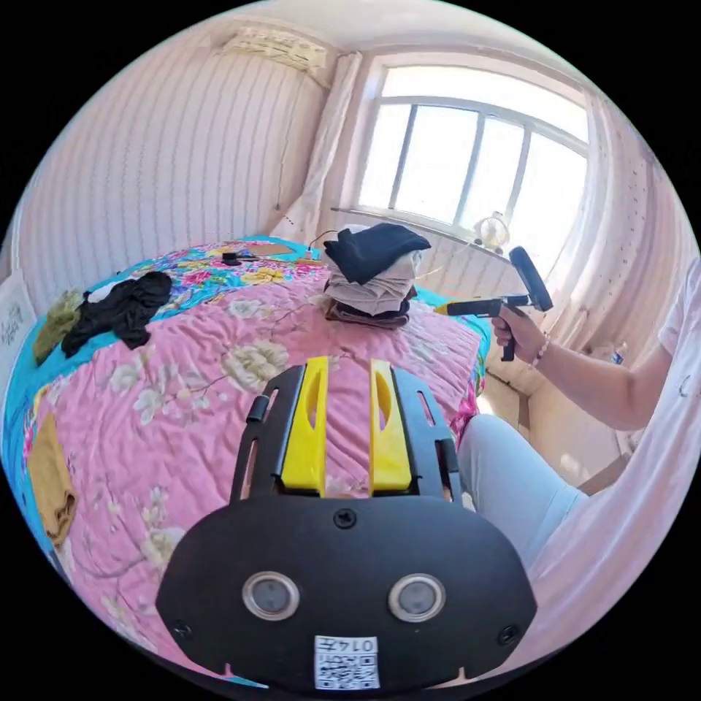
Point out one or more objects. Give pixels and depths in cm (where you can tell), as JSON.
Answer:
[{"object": "window", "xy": [474, 169]}, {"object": "pink floral quilt", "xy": [182, 408], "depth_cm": 38.2}, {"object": "bed", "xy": [219, 408], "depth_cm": 41.6}]

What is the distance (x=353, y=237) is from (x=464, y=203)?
1.637m

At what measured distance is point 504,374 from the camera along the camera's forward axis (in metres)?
1.758

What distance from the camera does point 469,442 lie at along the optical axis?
0.510 m

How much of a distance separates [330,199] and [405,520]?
2.632 m

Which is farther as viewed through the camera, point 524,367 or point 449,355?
point 524,367

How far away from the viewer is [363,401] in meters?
0.496

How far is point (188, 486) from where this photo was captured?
0.261 m

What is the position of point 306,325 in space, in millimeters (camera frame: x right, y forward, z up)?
(-167, 714, 117)

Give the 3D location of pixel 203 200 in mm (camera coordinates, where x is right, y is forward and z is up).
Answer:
(-1373, 1232, 1441)

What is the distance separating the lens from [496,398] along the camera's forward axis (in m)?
1.647

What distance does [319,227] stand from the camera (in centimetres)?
216.7

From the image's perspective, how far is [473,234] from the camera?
57.61 inches

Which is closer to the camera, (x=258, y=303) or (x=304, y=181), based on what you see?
(x=258, y=303)

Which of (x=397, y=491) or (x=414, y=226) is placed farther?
(x=414, y=226)

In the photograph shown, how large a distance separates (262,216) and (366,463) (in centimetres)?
248.7

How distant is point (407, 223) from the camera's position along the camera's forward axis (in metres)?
1.667

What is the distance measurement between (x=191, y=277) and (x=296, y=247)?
93.1 centimetres
